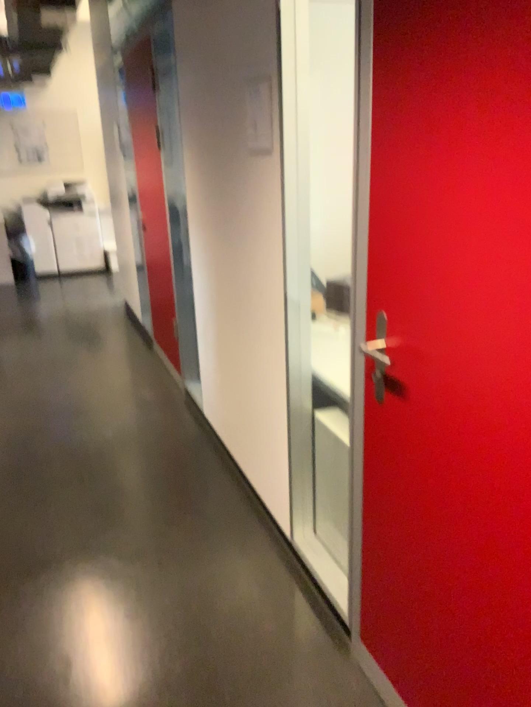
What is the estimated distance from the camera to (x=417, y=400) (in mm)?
1310

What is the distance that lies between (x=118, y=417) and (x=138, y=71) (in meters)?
2.13

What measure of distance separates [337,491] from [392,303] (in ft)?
2.90

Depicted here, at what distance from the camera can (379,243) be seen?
1.39m

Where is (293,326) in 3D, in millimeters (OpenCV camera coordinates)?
(97, -67, 2008)

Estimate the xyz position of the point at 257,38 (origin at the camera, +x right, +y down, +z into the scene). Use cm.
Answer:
(-2, -96, 186)

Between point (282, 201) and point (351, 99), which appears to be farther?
point (282, 201)

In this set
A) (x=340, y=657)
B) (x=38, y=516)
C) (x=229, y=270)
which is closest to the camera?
(x=340, y=657)

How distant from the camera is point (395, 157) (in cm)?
126

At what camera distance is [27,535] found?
2.57m

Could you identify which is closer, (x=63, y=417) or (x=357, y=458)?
(x=357, y=458)

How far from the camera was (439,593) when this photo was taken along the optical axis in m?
1.33

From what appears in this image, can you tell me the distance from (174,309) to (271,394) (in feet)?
6.88

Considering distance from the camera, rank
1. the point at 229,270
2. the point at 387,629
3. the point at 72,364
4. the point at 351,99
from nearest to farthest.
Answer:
the point at 351,99 < the point at 387,629 < the point at 229,270 < the point at 72,364

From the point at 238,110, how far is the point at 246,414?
3.97 feet

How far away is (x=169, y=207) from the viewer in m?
3.84

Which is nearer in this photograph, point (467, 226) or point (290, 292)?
point (467, 226)

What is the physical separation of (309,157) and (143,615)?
1.65 meters

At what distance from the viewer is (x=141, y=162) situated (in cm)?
384

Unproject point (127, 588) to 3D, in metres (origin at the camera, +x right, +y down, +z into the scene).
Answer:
(-0.51, 0.91, 2.23)

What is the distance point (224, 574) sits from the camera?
2.29 meters

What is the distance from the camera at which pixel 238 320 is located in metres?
2.48

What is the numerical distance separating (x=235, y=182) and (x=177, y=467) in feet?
5.06
